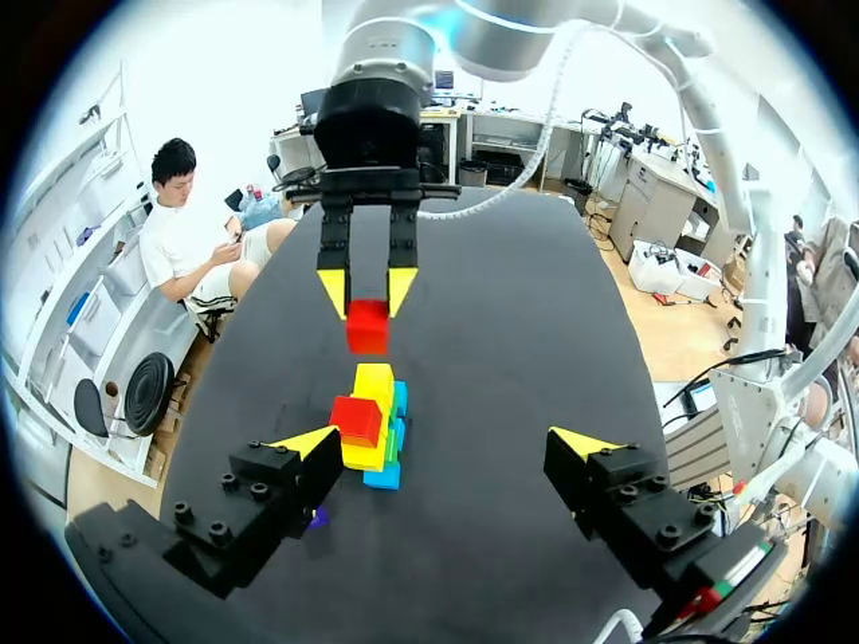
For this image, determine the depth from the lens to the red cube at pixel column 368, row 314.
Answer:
Around 20.8 cm.
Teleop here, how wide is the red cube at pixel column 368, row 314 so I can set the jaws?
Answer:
My estimate is 3.1 cm.
